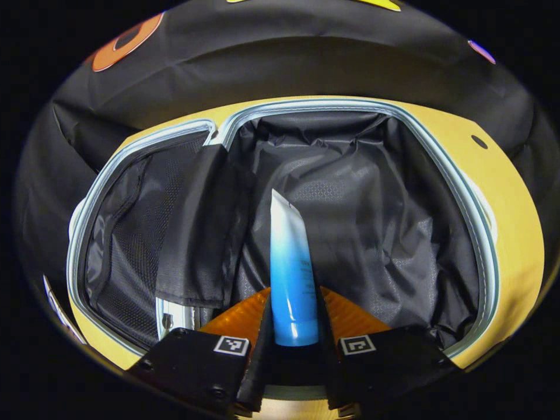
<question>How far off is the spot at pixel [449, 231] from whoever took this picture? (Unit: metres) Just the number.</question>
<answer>0.11</answer>
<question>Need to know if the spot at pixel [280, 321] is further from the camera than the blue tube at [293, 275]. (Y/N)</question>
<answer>N</answer>
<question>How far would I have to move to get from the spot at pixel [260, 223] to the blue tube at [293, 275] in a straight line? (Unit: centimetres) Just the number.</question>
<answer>7</answer>
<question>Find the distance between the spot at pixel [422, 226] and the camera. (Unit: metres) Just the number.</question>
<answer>0.14</answer>
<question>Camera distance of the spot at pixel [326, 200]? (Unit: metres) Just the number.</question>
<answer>0.18</answer>
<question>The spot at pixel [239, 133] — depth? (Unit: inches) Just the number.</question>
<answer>8</answer>
